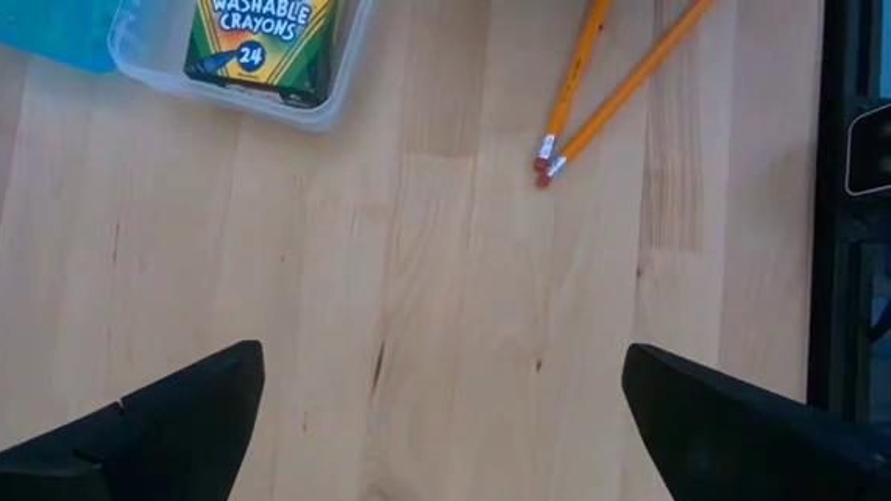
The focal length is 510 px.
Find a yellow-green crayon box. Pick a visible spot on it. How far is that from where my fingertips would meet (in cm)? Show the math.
Where the fingertips would meet: pixel (442, 375), depth ≈ 11.0 cm
Yellow-green crayon box: pixel (261, 39), depth ≈ 26.2 cm
Ahead = object depth - fingertip depth = 26.2 - 11.0 = 15.2 cm
Right of the fingertips ≈ -8.0 cm
Down from the fingertips ≈ -14.8 cm
Total distance = √(ahead² + right² + down²) = √(15.2² + (-8.0)² + (-14.8)²) = 22.7 cm
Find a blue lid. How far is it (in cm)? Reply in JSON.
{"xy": [53, 28], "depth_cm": 27.8}
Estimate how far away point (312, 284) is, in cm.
28.7
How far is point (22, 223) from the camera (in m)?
0.301
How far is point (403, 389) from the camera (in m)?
0.278
